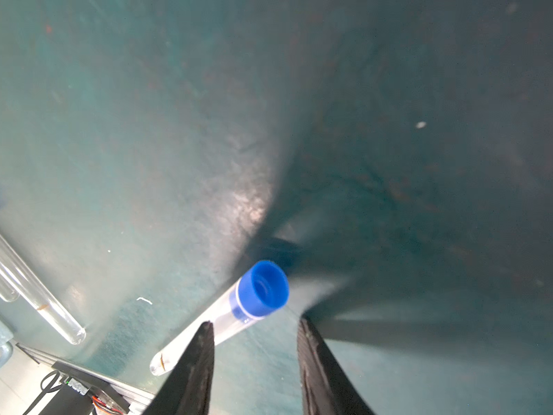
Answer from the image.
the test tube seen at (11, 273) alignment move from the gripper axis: 20.3 centimeters left / 4.8 centimeters down.
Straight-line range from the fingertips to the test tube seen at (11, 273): 22.5 centimeters.
